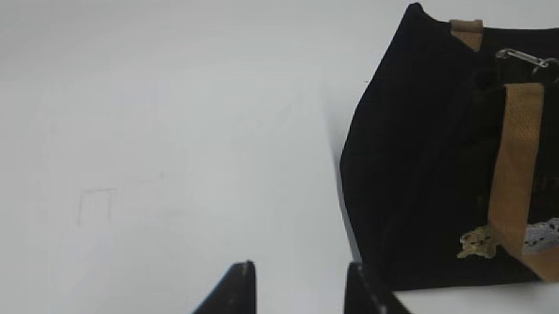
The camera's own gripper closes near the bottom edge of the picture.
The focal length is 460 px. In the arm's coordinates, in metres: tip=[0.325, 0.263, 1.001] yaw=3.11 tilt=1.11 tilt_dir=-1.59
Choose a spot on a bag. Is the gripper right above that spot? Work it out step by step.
Bag: pixel (434, 167)
Where the gripper would land: below the image
Gap right in the image ≈ 0.054 m
Gap up in the image ≈ 0.073 m
Image right, in the arm's axes = (cos(yaw), sin(yaw)) = (cos(3.11), sin(3.11)) = (-1.000, 0.032)
Image up, in the arm's axes = (-sin(yaw), cos(yaw)) = (-0.032, -1.000)
Move = gap right × image right + gap up × image up = 0.054 × (-1.000, 0.032) + 0.073 × (-0.032, -1.000) = (-0.056, -0.071) m
New position = tip + move = (0.325, 0.263) + (-0.056, -0.071) = (0.269, 0.192) m
Length of the move = √((-0.056)² + (-0.071)²) = 0.090 m
Lined up (within 0.02 m)? 0.090 ≥ 0.02, so no
